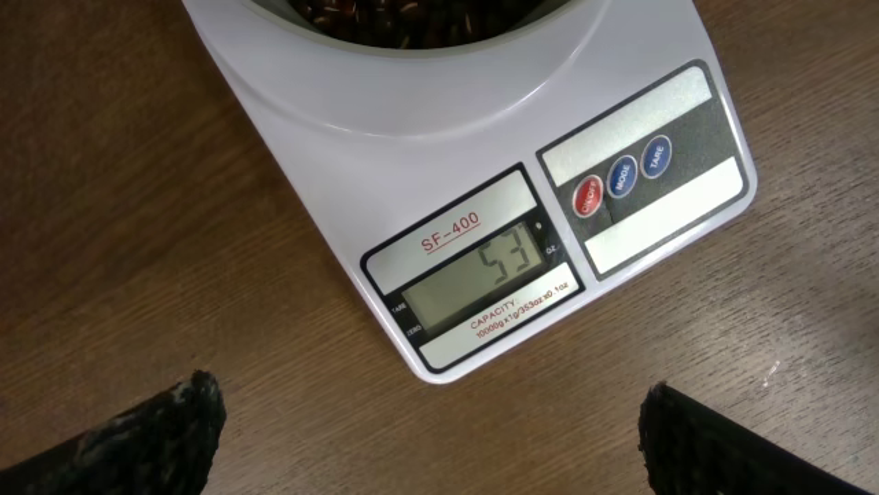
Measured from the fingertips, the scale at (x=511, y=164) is 9.3 centimeters away.
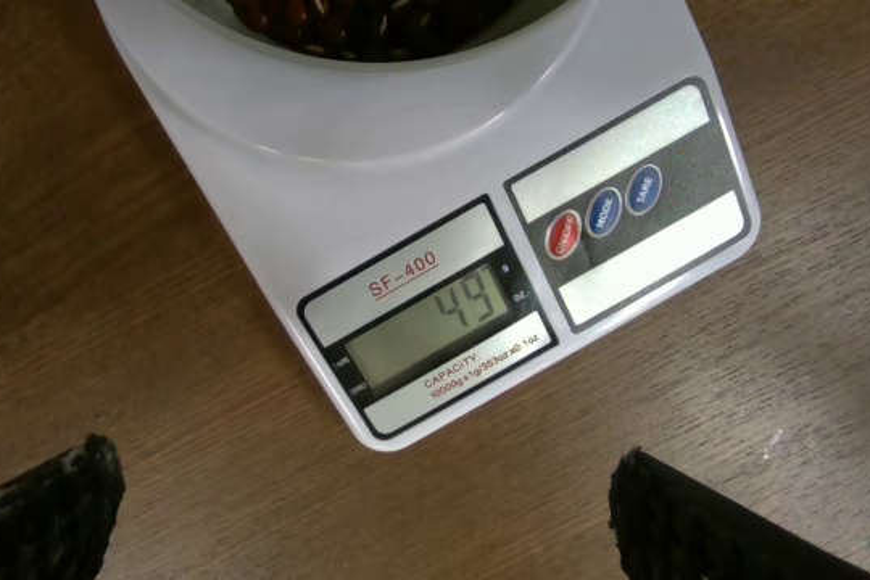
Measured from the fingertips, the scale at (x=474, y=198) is 9.4 centimeters away.
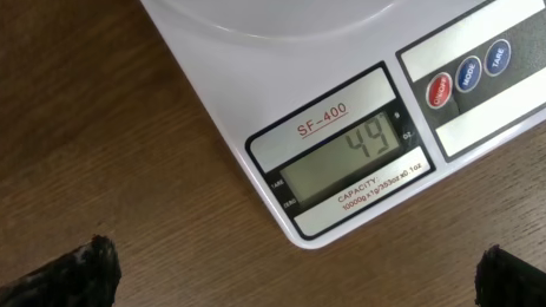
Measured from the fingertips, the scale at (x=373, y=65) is 9.3 centimeters away.
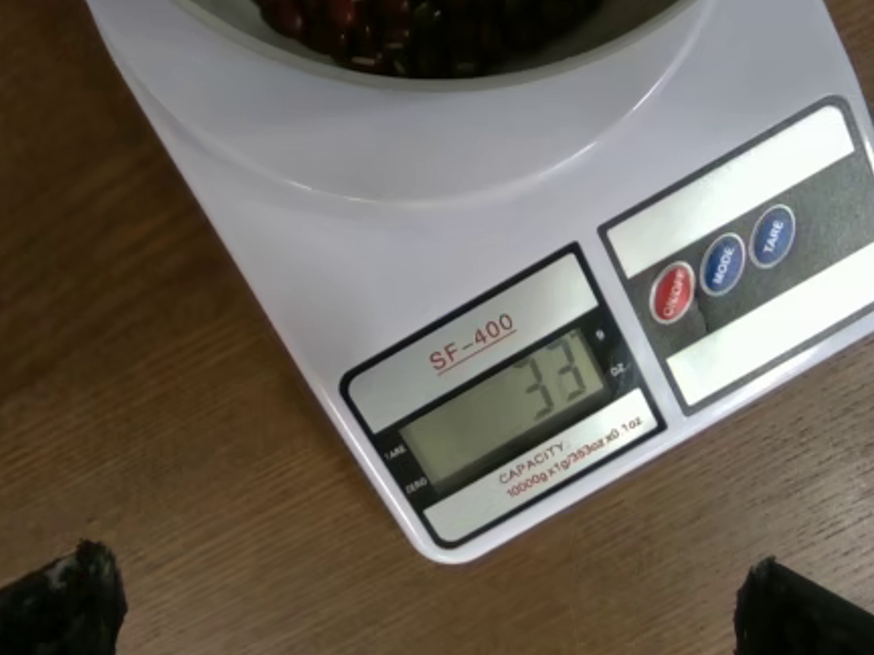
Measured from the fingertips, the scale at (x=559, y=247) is 9.3 centimeters away.
